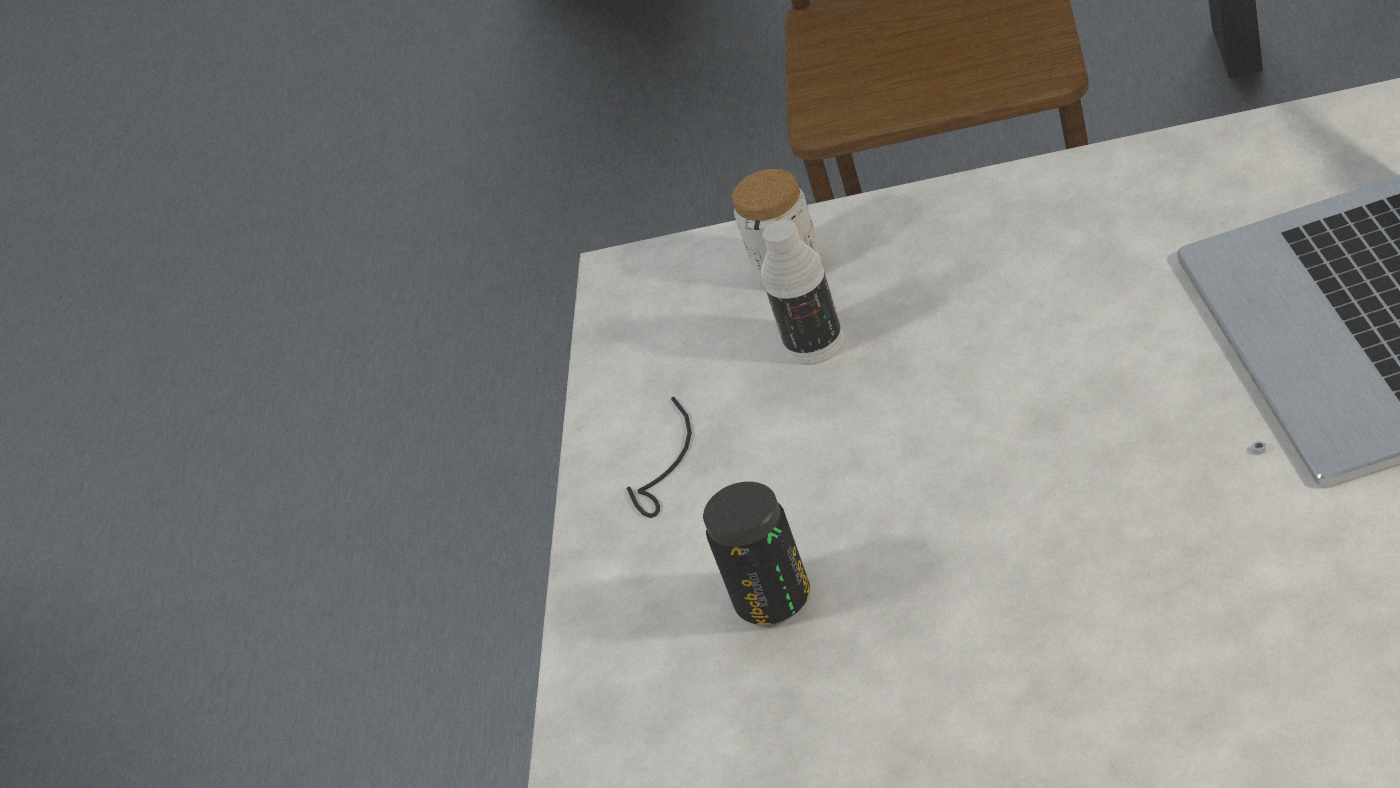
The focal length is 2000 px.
(1) How wide is the bottle, for grasping purposes in feet?
Solution: 0.2 feet
(2) I need the width of the jar at [756, 553]. Measure in feet.
Solution: 0.2 feet
(3) If I'm looking through this camera, how far away is the bottle in feet?
Solution: 5.8 feet
(4) How long does the jar at [756, 553] measure from end to end in feet?
Solution: 0.4 feet
